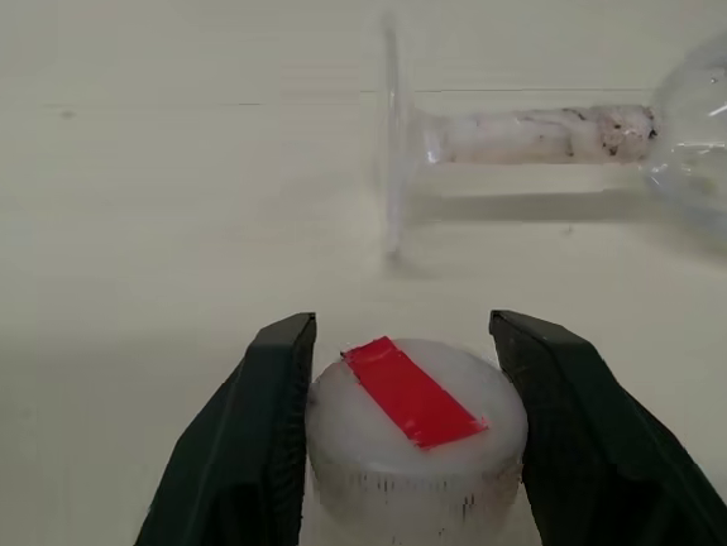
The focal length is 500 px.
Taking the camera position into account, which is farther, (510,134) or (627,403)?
(510,134)

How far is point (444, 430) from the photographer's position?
74 millimetres

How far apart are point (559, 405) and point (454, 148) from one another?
9.6cm

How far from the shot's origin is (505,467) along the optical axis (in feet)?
0.239

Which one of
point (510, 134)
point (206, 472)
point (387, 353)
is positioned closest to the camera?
point (206, 472)

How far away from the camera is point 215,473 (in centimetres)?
5.9

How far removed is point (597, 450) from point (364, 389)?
35mm

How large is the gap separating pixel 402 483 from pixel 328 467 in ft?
0.040

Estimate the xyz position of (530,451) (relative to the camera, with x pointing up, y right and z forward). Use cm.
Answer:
(-2.9, 2.7, 8.0)

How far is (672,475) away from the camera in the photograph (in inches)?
2.40

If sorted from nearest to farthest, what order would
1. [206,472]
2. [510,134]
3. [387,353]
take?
[206,472], [387,353], [510,134]

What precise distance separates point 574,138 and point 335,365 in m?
0.103

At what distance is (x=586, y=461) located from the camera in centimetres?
6.4

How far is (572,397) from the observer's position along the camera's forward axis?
6.9 cm

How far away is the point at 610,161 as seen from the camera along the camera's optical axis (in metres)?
0.149

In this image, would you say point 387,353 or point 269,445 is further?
point 387,353

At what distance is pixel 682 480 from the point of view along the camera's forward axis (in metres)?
0.061

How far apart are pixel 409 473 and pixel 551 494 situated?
0.071ft

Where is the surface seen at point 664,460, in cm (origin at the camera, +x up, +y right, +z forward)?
(-2.3, 3.7, 6.2)

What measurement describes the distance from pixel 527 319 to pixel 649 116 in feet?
0.299

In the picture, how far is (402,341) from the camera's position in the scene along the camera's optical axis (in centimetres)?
8.9

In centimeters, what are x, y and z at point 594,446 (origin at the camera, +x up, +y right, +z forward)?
(-2.2, 2.9, 6.3)
